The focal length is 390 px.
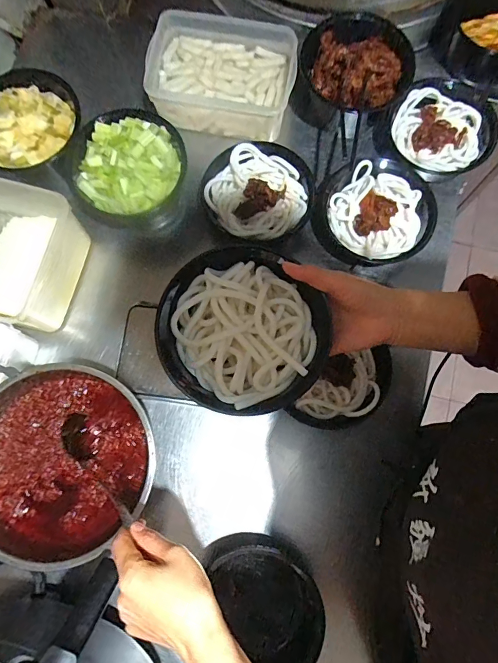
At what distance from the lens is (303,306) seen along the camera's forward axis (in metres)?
0.40

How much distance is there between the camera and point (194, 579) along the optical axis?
0.34 m

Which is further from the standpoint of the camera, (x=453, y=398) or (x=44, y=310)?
(x=453, y=398)

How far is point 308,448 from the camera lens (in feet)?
1.86

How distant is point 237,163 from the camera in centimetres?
61.5

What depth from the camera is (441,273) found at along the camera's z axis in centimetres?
64.1

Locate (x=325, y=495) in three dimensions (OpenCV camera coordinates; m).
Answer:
(0.112, 0.238, 0.552)

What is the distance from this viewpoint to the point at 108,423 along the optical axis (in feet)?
1.72

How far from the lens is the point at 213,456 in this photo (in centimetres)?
57.0

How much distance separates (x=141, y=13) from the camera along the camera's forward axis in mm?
834

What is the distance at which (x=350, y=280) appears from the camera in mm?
392

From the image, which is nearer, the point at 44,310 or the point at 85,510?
the point at 85,510

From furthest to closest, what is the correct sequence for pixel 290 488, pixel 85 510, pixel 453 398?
pixel 453 398, pixel 290 488, pixel 85 510

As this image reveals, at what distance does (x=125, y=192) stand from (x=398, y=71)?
45.5 centimetres

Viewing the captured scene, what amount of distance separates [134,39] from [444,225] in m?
0.74

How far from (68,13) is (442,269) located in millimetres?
841

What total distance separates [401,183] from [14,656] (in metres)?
0.76

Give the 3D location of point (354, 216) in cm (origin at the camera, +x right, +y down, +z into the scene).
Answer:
(16.1, -17.4, 59.7)

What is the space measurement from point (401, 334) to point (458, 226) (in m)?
1.43

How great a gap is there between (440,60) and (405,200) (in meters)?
0.39

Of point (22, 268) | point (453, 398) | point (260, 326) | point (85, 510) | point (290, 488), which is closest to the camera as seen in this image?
point (260, 326)

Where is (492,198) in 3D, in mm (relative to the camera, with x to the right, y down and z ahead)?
(1012, -549, 1613)

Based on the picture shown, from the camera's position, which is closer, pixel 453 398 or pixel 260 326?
pixel 260 326
